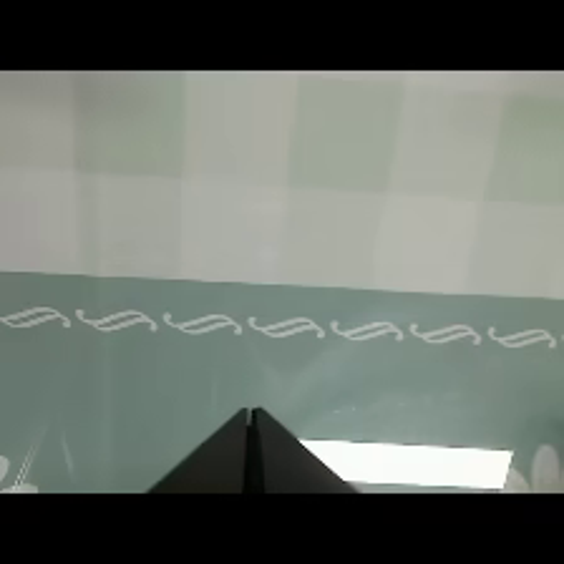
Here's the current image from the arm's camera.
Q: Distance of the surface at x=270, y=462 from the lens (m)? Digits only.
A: 0.151
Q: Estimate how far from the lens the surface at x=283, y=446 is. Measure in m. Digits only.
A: 0.159
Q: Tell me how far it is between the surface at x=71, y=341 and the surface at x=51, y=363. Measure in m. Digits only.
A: 0.015
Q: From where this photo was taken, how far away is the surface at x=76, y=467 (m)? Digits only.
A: 0.291
